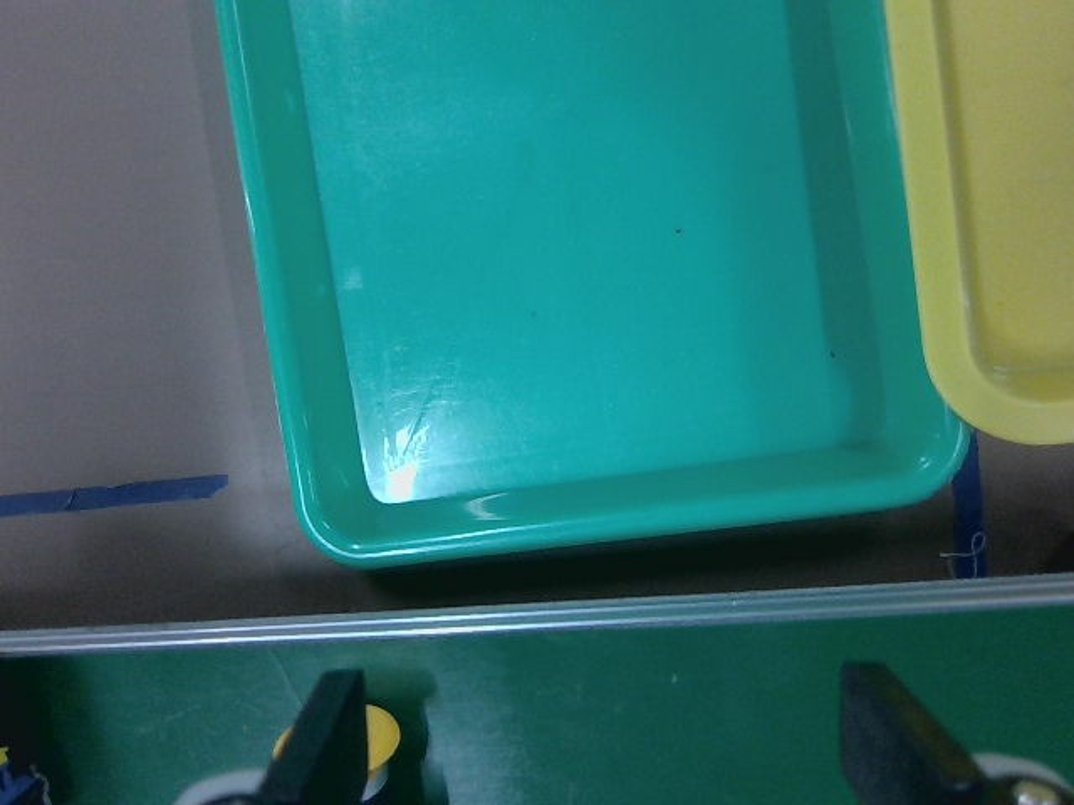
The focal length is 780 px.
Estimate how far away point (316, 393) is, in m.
0.315
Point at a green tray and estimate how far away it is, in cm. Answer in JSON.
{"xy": [583, 247], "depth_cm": 30.6}
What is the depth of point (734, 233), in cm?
29.6
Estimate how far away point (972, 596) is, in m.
0.231
